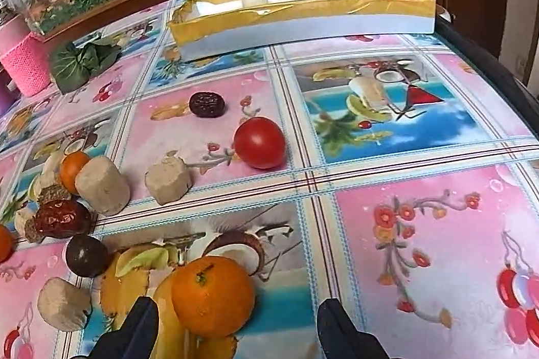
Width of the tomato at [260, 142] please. Approximately 3.1 centimeters.
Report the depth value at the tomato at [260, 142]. Somewhere near 17.3 centimeters.
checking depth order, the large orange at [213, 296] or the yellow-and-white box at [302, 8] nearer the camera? The large orange, it seems.
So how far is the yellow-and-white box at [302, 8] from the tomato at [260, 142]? approx 18.4 centimeters
